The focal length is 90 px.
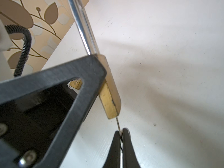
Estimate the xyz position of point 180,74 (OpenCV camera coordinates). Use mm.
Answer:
(137, -19, 176)

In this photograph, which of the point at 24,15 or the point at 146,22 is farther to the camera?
the point at 24,15

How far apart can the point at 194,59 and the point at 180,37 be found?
6.3 cm

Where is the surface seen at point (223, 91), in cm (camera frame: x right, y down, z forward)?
(17.8, 1.1, 13.3)

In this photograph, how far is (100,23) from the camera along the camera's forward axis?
40.8 cm

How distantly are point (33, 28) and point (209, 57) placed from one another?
2.386 ft

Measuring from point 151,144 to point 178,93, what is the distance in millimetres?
101

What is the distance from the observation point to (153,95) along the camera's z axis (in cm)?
18.9

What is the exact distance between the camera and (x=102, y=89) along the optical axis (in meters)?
0.07

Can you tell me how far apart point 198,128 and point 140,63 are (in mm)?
164

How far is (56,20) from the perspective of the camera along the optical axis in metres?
0.57

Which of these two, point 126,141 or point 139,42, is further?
point 139,42

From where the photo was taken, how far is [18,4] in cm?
46.6

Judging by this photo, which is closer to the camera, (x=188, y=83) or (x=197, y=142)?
(x=197, y=142)

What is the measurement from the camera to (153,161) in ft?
0.51

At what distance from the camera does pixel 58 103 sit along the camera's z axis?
0.13m

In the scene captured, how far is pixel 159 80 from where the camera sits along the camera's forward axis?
0.19 meters
